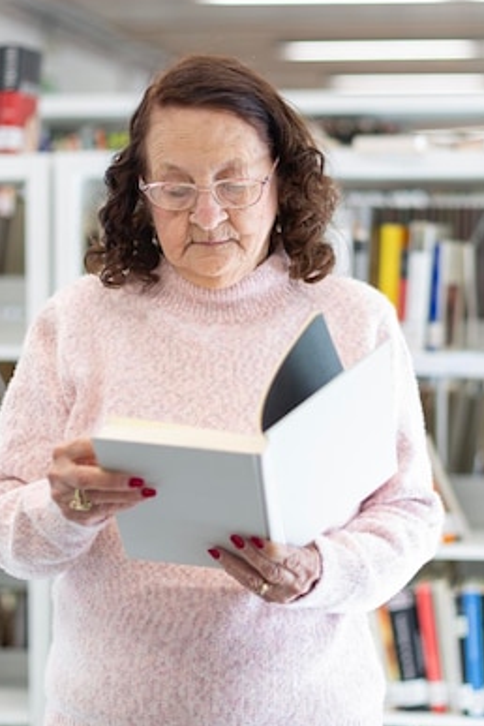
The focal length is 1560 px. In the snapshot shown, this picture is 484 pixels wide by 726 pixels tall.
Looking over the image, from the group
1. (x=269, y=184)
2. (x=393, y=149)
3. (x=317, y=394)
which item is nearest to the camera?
(x=317, y=394)

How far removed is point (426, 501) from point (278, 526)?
1.26 feet

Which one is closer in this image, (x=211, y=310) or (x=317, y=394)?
(x=317, y=394)

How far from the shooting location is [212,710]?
1.73m

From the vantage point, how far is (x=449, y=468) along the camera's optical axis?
374 cm

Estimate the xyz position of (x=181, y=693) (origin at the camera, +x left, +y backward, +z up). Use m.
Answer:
(0.07, -1.74, -0.36)

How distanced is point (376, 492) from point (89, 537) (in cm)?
36

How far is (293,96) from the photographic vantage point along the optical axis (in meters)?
4.13

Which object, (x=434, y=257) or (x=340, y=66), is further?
(x=340, y=66)

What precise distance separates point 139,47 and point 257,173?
986cm

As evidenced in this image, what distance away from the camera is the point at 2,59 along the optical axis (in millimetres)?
3736

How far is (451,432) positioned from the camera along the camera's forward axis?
3709 mm

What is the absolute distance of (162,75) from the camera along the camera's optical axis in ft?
6.02

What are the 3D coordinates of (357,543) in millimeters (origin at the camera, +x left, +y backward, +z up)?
(-128, -1731, -199)

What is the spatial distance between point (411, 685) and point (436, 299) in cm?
88

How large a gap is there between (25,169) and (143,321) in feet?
5.83

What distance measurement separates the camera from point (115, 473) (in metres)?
1.56

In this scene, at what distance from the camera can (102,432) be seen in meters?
1.51

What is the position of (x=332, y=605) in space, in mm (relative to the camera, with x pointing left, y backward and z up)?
(-99, -1696, -262)

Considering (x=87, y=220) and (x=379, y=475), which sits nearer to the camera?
(x=379, y=475)

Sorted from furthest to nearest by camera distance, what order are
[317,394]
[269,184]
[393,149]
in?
[393,149] → [269,184] → [317,394]

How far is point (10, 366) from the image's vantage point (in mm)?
3934

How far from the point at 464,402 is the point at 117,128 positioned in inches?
62.6
